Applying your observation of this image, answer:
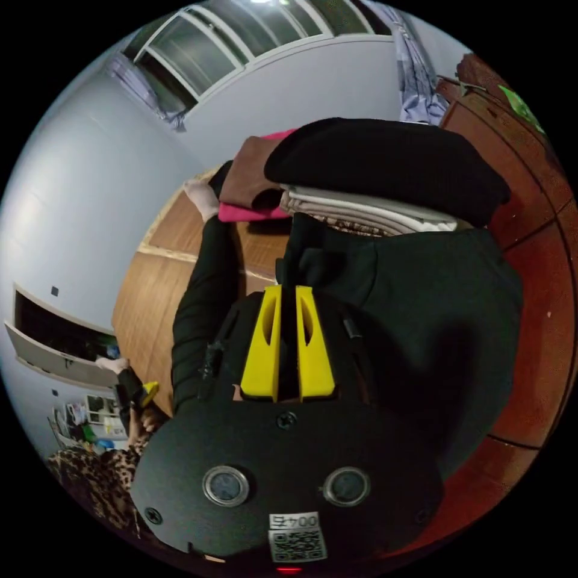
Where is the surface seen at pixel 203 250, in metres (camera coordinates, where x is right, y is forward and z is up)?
(-0.250, 0.433, 0.124)

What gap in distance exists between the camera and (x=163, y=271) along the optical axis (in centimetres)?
73.2

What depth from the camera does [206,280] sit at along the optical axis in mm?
371

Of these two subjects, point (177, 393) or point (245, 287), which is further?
point (245, 287)

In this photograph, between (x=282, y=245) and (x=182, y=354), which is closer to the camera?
(x=182, y=354)

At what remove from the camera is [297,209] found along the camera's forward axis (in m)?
0.288

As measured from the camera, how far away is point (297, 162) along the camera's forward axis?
0.207 meters

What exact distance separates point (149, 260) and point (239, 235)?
865 millimetres

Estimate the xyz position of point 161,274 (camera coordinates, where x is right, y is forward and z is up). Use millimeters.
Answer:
(-680, 729, 99)

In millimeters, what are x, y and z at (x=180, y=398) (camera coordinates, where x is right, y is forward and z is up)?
(-207, 237, -196)

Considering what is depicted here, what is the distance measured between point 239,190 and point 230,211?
83mm

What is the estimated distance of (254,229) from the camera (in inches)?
20.96

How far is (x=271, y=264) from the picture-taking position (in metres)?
0.453

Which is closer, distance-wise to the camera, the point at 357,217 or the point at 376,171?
the point at 376,171

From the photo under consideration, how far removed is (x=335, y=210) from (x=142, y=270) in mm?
1267

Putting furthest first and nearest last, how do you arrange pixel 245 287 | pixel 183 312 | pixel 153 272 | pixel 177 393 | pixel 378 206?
pixel 153 272
pixel 245 287
pixel 183 312
pixel 177 393
pixel 378 206

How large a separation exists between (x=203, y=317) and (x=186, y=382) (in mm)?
137

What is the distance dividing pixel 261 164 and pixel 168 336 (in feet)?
2.193

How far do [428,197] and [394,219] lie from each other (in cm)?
5.8

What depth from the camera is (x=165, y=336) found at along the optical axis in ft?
1.837

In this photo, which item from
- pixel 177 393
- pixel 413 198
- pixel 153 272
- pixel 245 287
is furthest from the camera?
pixel 153 272

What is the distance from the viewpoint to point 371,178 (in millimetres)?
158

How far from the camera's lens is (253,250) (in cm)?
50.1
